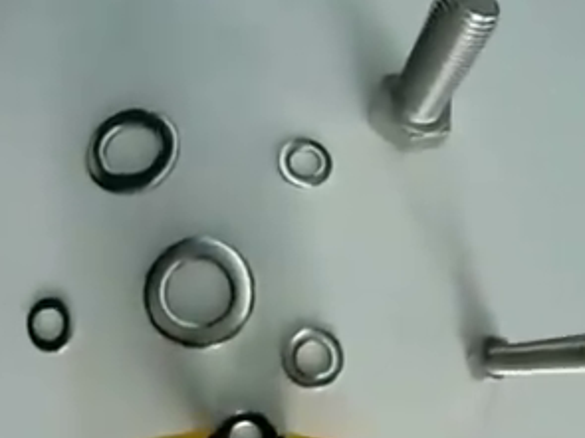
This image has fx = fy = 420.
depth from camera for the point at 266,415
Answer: 12.0 cm
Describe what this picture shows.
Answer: Several metal rings that look like washers lie on a pale grey surface next to two metal bolts, with part of a yellow gripper at the bottom edge.
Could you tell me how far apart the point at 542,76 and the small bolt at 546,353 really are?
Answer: 15.1 cm
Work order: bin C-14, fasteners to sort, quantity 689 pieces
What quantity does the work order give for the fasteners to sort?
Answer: 689 pieces
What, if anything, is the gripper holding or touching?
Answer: It seems to be holding a dark ring, which is only partly in view at the bottom edge.
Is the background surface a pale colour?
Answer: Yes, the surface is a pale grey.
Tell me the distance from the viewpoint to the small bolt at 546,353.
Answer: 10.0 cm
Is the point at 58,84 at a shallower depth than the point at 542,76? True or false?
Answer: true
